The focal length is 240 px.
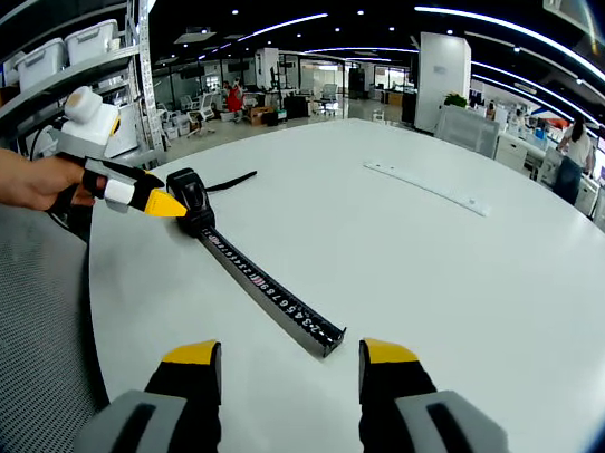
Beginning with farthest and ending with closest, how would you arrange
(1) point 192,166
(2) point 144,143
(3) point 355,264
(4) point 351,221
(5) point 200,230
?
(2) point 144,143
(1) point 192,166
(4) point 351,221
(5) point 200,230
(3) point 355,264

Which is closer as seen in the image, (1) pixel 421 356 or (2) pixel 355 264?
(1) pixel 421 356

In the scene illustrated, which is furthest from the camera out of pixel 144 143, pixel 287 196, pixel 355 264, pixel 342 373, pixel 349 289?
pixel 144 143

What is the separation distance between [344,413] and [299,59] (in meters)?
6.80

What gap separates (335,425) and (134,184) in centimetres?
28.7

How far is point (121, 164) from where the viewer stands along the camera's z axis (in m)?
0.24

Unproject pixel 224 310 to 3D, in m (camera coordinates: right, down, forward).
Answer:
(-0.076, 0.083, 0.213)

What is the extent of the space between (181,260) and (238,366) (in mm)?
163

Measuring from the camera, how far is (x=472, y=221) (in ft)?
1.11

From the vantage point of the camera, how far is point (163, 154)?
37.69 inches

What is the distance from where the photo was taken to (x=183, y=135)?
3.95 metres

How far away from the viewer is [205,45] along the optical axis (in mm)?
4417

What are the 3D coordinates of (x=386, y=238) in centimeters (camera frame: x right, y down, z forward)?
(11.4, 1.5, 30.4)

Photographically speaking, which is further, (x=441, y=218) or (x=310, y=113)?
(x=310, y=113)

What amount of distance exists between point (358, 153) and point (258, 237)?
1.395 ft

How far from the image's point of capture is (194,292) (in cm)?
22.9

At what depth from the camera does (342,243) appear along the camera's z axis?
0.30 metres

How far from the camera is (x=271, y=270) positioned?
25.9cm

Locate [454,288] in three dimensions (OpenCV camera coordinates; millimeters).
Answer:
(178, 70, 226)

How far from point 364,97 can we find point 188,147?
4603mm

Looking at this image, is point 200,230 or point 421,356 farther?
point 200,230

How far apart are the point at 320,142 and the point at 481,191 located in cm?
48.2

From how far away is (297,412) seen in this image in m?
0.14
